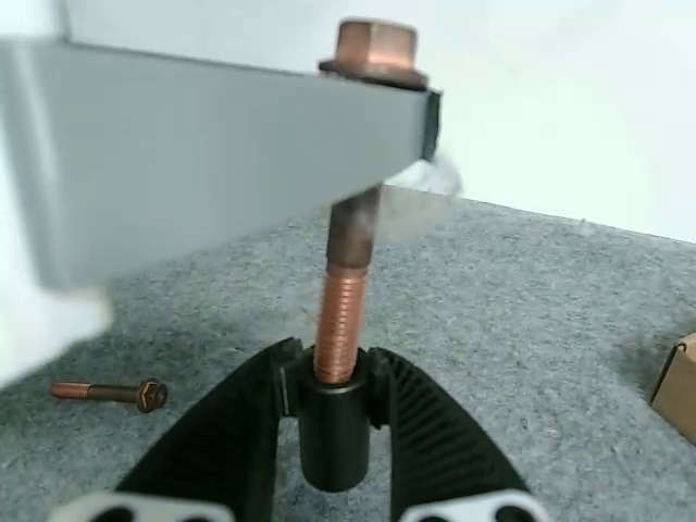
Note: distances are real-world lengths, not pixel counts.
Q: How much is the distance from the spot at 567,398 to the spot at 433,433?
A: about 22.8 centimetres
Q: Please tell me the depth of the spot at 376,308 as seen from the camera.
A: about 36.8 centimetres
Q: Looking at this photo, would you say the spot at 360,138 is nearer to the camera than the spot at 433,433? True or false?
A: true
